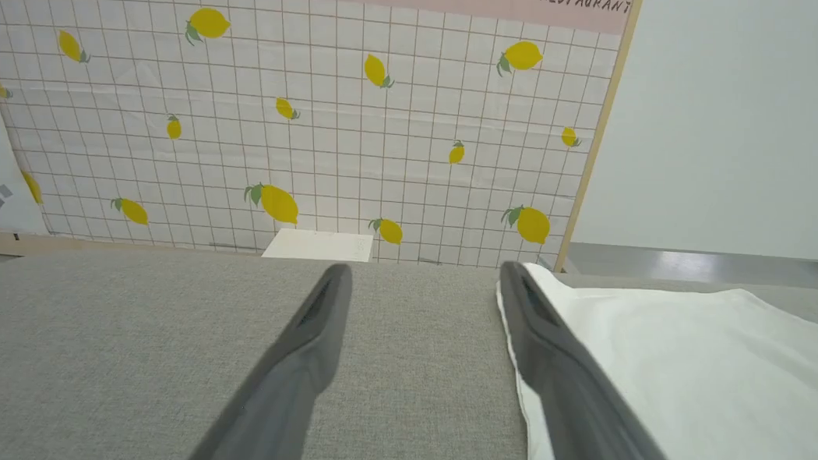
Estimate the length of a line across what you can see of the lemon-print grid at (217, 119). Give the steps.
Actual size ~ 125.9 cm
Endpoints: (4, 104), (588, 147)
Apparent size = sqrt((588 - 4)**2 + (147 - 104)**2) = 586 px
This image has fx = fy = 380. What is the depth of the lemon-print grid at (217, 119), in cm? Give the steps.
Distance = focal length * actual size / apparent size = 380 * 125.9 / 586 = 81.6 cm
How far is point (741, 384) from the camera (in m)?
0.275
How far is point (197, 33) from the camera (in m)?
0.716
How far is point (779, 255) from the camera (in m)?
1.157
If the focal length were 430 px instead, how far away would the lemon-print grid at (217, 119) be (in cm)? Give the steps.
Distance = focal length * actual size / apparent size = 430 * 125.9 / 586 = 92.4 cm
